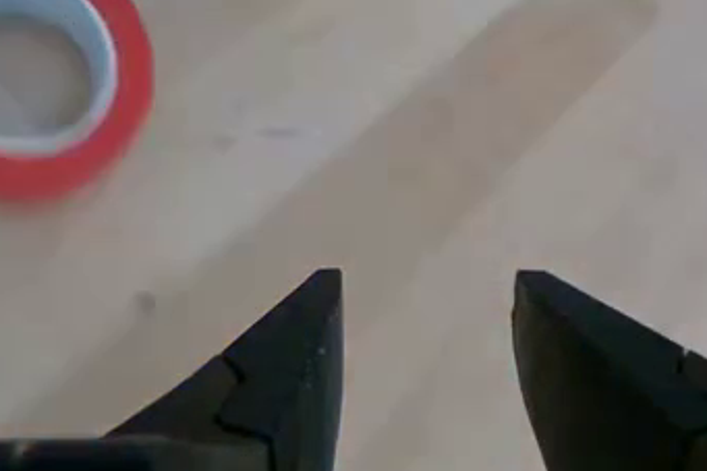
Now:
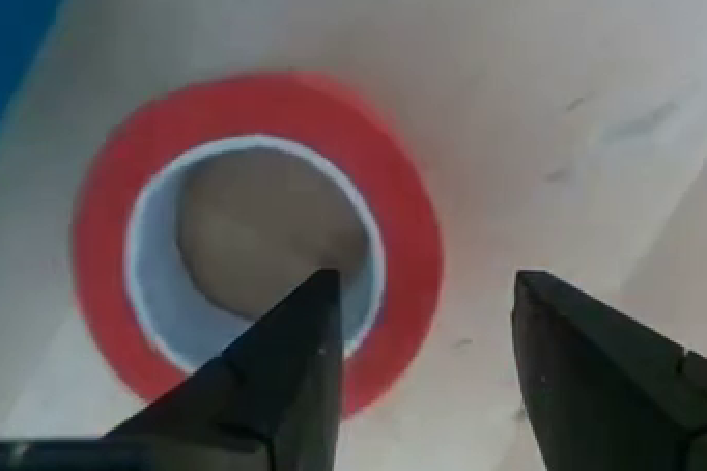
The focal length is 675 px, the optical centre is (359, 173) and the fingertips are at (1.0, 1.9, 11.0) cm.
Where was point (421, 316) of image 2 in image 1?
[113, 152]
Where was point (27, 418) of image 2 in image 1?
out of view
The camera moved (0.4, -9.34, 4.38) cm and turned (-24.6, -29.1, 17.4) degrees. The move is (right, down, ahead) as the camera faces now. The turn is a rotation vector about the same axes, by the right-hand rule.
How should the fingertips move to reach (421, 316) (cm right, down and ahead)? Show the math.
In image 1: (113, 152)
Lens distortion: small
Corrected for the turn = (113, 152) rotated by (24.6, 29.1, -17.4) degrees = (419, -126)
Disparity in y = -126 - 316 = -442 px
Pixels from centre = -126 - 173 = -299 px
Depth = (focal length · move down - pixels from centre · move ahead) / disparity = (675 · (-9.34) - (-299) · 4.38) / (-442) = (-6304.5 - (-1309.62)) / (-442) = -4994.88 / (-442) = 11.3 cm
Right of the camera = (x - centre x) · depth / focal length = (421 - 359) · 11.3 / 675 = 1.0 cm
Down from the camera = (y - centre y) · depth / focal length = (316 - 173) · 11.3 / 675 = 2.4 cm
Offset = (right, down, depth) - fingertips = (1.0, 2.4, 11.3) - (1.0, 1.9, 11.0) = (0.0, 0.5, 0.3) cm
If I closed now, would that point be between the fingertips? yes
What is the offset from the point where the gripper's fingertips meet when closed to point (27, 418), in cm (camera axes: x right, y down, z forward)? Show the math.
In image 1: out of view, so can't triangulate
Depth ≈ 13.9 cm
Right of the camera = (x - centre x) · depth / focal length = (27 - 359) · 13.9 / 675 = -6.8 cm
Down from the camera = (y - centre y) · depth / focal length = (418 - 173) · 13.9 / 675 = 5.0 cm
Offset = (right, down, depth) - fingertips = (-6.8, 5.0, 13.9) - (1.0, 1.9, 11.0) = (-7.8, 3.1, 2.9) cm
If I closed now, would that point be between the fingertips? no
